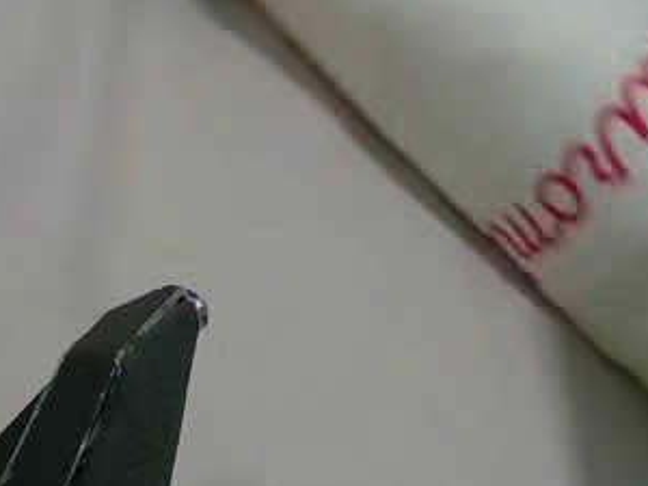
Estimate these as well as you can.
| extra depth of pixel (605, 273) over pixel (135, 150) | 5 cm |
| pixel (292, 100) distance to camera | 33 cm |
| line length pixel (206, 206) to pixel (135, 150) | 3 cm |
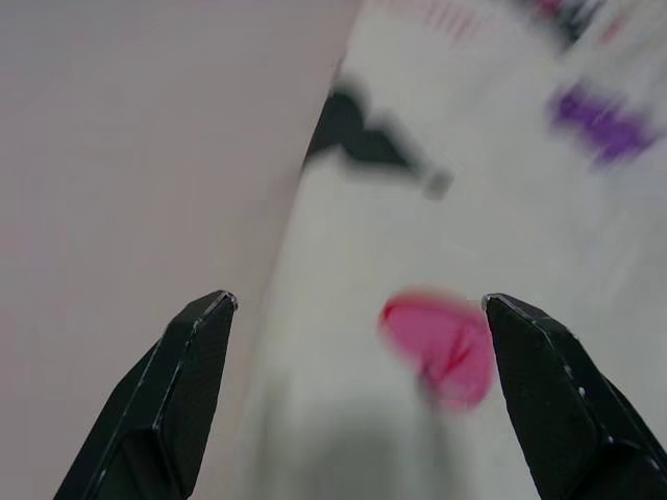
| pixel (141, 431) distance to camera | 6 cm |
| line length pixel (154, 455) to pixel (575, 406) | 7 cm |
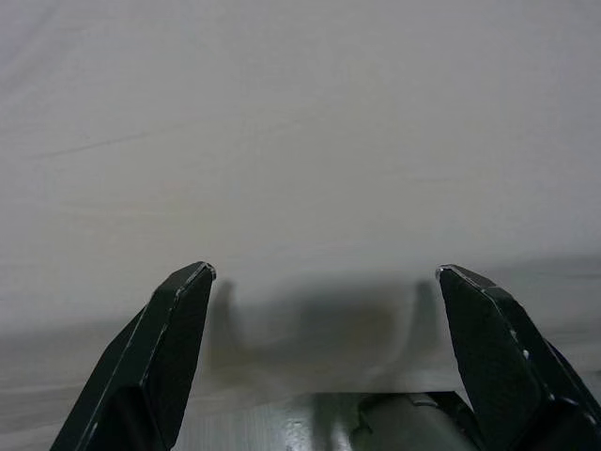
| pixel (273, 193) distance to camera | 14 cm |
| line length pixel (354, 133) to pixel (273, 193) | 4 cm |
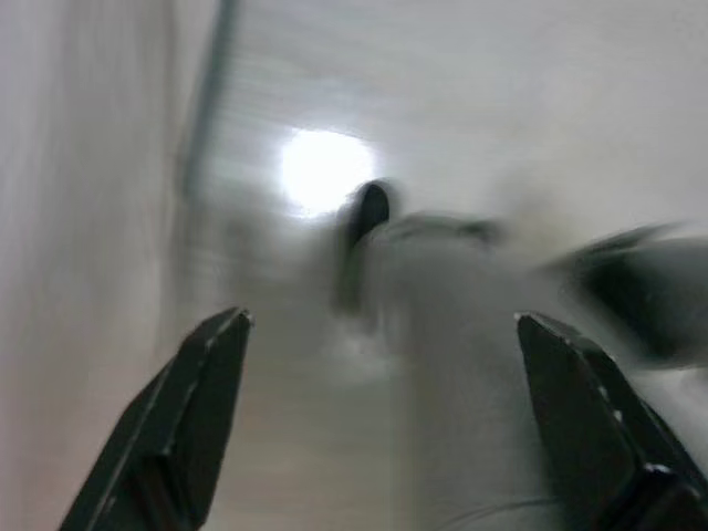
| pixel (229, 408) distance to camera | 9 cm |
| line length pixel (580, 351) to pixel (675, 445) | 2 cm |
